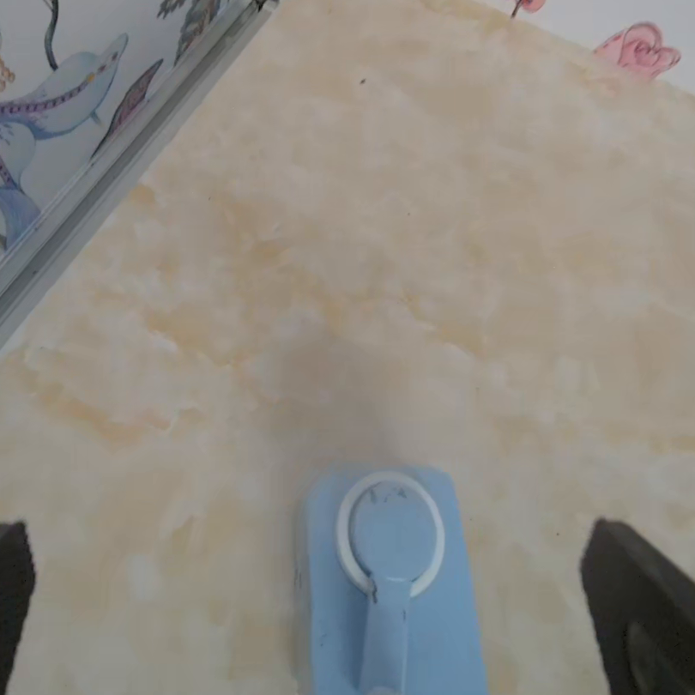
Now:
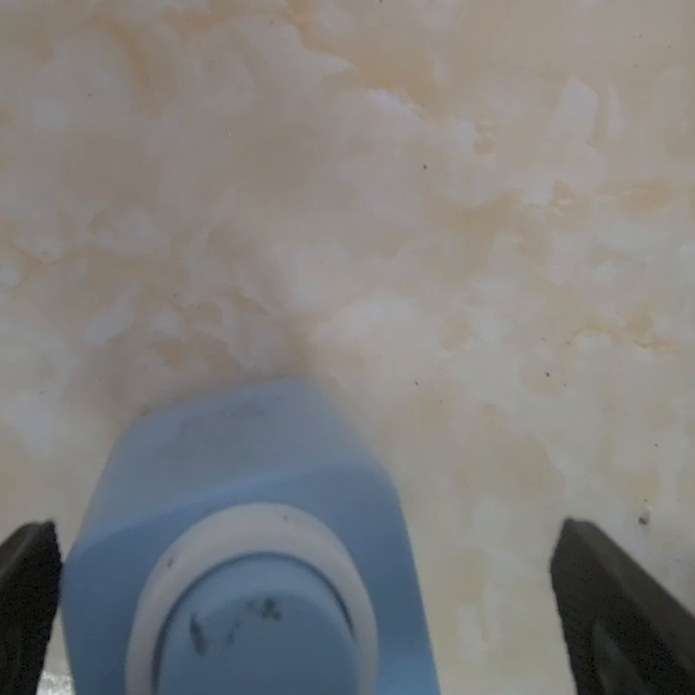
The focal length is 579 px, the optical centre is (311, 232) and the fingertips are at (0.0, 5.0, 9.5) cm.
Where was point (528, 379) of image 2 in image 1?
[544, 534]
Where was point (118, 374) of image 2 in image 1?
[296, 474]
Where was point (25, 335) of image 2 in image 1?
[253, 439]
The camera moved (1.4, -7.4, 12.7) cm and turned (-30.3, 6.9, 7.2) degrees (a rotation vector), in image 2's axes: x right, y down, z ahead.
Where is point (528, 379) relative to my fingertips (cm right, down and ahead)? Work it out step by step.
Same point in image 1: (544, 534)
Lens distortion: small, but non-square pixels can throw off triangulation
Depth ≈ 16.5 cm
Right of the camera ≈ 6.2 cm
Down from the camera ≈ 3.9 cm
Offset = (right, down, depth) - fingertips = (6.2, 3.9, 16.5) - (0.0, 5.0, 9.5) = (6.2, -1.1, 7.0) cm
Between the fingers? no
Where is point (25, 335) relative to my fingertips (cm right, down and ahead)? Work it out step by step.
Same point in image 1: (253, 439)
Lens distortion: small
Corrected for the turn = (253, 439) rotated by (30.3, -6.9, -7.2) degrees = (191, 135)
Disparity in y = 135 - 335 = -200 px
Pixels from centre = 135 - 232 = -97 px
Depth = (focal length · move down - pixels from centre · move ahead) / disparity = (579 · (-7.4) - (-97) · 12.7) / (-200) = (-4284.6 - (-1231.9)) / (-200) = -3052.7 / (-200) = 15.3 cm
Right of the camera ≈ -7.5 cm
Down from the camera ≈ 2.5 cm
Offset = (right, down, depth) - fingertips = (-7.5, 2.5, 15.3) - (0.0, 5.0, 9.5) = (-7.5, -2.5, 5.8) cm
Between the fingers? no
